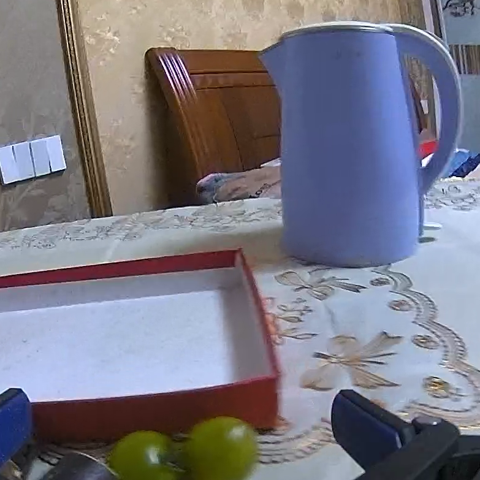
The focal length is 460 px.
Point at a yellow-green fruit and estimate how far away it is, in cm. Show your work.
Location: (222, 447)
Opposite edges: (183, 452), (257, 452)
Size in the image = 257 - 183 = 74 px
Physical size ≈ 3.2 cm
Distance = focal length × physical size / size in the image = 460 × 3.2 / 74 = 19.9 cm
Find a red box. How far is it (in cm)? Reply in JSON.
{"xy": [164, 345], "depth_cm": 32.0}
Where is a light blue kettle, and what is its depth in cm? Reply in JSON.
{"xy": [355, 179], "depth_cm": 39.2}
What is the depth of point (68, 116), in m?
1.093
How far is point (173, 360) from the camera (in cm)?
30.1
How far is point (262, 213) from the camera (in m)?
0.627
